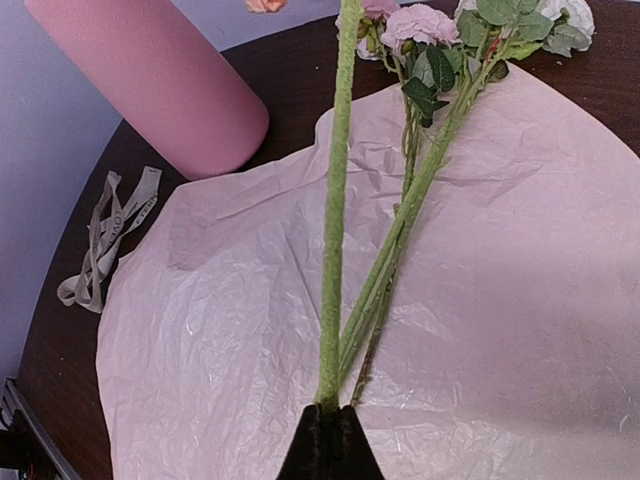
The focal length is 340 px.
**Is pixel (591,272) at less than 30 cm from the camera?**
Yep.

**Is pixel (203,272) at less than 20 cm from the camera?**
Nope.

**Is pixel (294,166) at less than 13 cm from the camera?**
Nope.

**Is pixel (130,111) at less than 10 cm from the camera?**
Nope.

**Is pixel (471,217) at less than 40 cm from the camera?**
Yep.

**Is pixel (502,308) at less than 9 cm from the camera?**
Nope.

